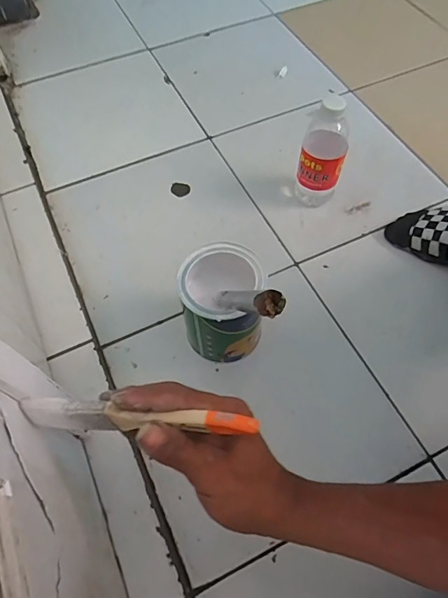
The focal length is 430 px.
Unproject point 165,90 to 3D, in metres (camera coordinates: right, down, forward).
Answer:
(-0.115, -0.409, 0.845)

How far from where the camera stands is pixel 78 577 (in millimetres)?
310

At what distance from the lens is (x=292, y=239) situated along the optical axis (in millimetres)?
650

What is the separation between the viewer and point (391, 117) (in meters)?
0.934

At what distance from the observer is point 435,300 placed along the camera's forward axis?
1.968 feet

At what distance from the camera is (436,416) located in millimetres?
522

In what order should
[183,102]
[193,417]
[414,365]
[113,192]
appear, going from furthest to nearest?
1. [183,102]
2. [113,192]
3. [414,365]
4. [193,417]

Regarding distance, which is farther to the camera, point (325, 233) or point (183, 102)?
point (183, 102)

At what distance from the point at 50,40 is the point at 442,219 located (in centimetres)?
91.4

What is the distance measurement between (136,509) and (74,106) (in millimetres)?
743

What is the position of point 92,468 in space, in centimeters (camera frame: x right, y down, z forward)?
(-14.1, 18.2, 46.4)

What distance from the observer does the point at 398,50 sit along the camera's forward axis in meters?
1.048

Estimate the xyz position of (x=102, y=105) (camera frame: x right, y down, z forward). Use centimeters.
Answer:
(-23.9, -38.1, 84.7)

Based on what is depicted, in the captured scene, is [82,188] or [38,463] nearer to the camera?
[38,463]

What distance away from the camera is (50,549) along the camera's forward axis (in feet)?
0.942

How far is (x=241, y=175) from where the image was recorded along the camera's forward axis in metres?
0.722

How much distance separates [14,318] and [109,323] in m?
0.146

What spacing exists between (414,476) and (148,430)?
0.352 metres

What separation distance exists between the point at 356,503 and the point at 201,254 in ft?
0.968

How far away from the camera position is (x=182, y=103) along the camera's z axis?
83.1cm

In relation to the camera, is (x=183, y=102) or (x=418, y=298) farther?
(x=183, y=102)

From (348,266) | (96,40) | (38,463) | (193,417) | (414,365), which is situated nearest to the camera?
(193,417)

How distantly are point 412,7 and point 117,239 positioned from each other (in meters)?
0.894
